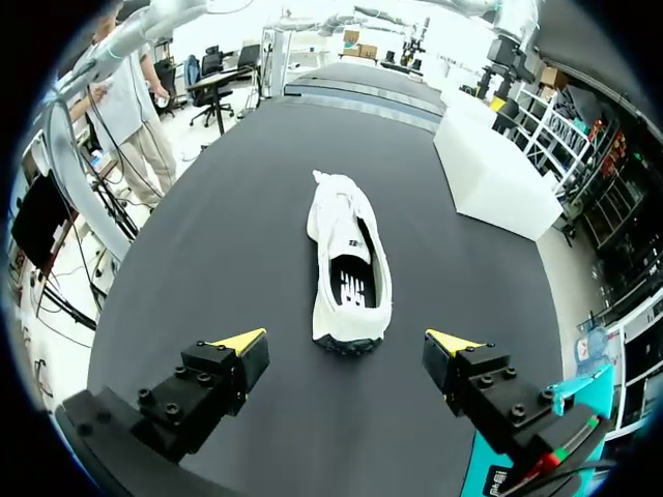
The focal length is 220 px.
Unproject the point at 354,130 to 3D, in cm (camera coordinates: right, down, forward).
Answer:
(2.4, -38.4, 59.7)

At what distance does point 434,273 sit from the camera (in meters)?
0.35

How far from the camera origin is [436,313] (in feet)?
1.01

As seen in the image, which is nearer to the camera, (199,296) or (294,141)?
(199,296)

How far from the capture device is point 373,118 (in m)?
0.69

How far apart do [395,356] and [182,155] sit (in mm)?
2561

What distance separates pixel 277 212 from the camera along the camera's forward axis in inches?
14.59

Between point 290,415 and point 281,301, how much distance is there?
0.509ft

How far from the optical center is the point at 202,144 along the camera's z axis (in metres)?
1.77

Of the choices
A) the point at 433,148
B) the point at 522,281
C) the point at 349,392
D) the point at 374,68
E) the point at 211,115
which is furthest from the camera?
the point at 211,115

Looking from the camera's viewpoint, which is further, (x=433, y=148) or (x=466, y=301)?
(x=433, y=148)

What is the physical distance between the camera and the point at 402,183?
47.1cm

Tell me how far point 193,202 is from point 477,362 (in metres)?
0.49

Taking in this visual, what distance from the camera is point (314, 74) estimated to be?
3.673 ft

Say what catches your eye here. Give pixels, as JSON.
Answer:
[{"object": "sneaker", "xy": [348, 259]}]

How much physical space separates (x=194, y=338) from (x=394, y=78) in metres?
2.13

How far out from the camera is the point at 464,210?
437 mm

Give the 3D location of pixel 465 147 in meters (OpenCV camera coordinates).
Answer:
(0.282, -0.255, 0.416)
